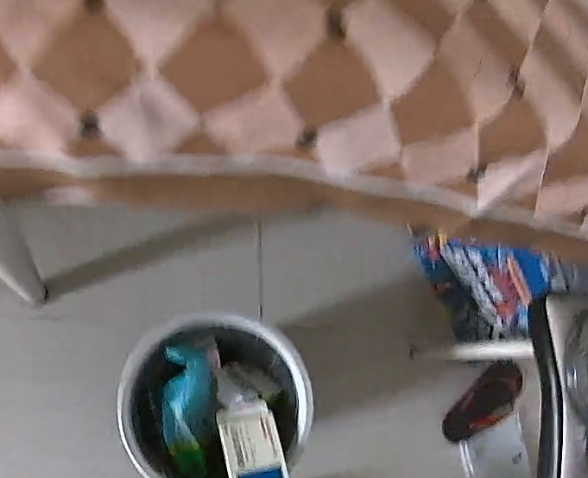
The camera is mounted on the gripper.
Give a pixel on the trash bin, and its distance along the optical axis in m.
[135, 446], 0.575 metres
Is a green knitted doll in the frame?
no
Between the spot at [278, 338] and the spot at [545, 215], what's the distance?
Straight line: 0.398 metres.
